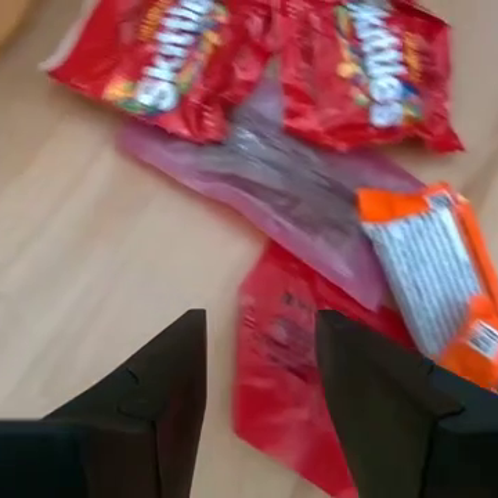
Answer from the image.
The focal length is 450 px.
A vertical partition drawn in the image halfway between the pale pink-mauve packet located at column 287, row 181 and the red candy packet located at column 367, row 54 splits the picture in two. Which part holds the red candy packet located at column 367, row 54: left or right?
right
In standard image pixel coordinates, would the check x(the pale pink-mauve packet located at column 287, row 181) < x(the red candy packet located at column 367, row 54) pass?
yes
